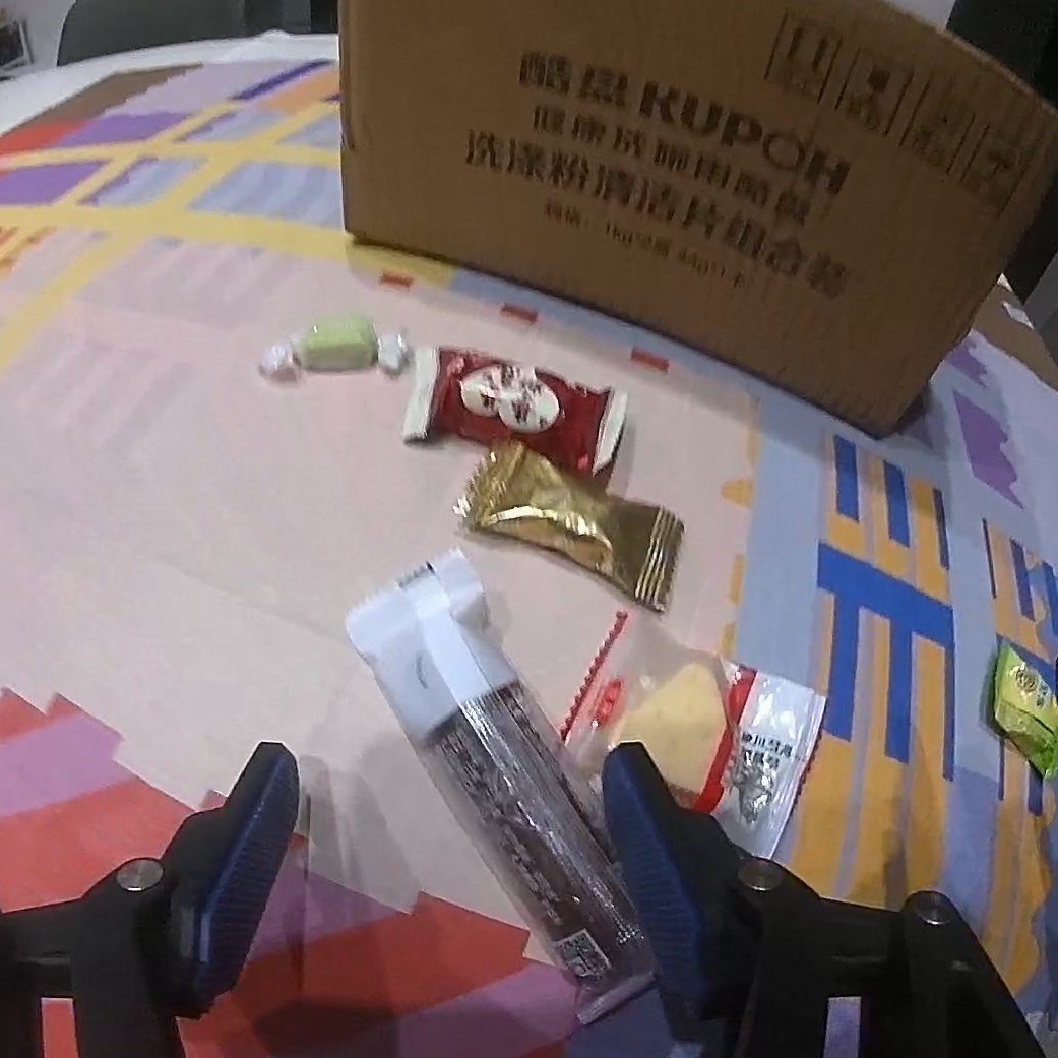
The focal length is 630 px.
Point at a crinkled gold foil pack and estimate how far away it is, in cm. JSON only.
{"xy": [575, 524], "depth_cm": 15.7}
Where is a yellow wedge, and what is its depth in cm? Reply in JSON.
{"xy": [692, 728], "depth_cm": 13.3}
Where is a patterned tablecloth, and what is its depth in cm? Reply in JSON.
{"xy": [52, 514], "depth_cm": 16.1}
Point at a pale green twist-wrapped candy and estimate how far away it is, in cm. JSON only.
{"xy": [336, 347], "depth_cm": 18.6}
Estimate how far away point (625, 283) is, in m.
0.20
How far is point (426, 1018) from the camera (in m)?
0.11
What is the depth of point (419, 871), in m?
0.12
